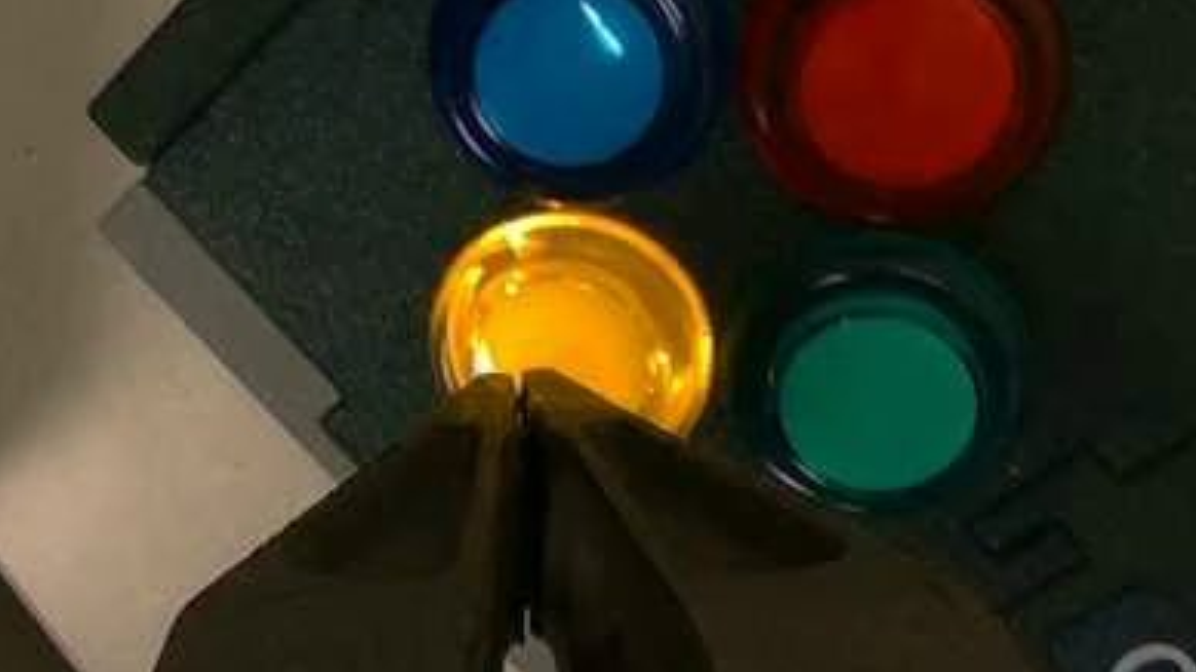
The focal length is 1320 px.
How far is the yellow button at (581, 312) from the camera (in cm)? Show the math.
Actual size ≈ 3.2 cm
Edge pixels: (438, 285), (714, 337)
Size in the image = √((714 - 438)² + (337 - 285)²) = 281 px
Depth = focal length × actual size / size in the image = 1320 × 3.2 / 281 = 15.0 cm
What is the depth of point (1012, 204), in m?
0.14
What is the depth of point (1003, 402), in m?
0.14
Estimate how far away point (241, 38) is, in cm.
15.3
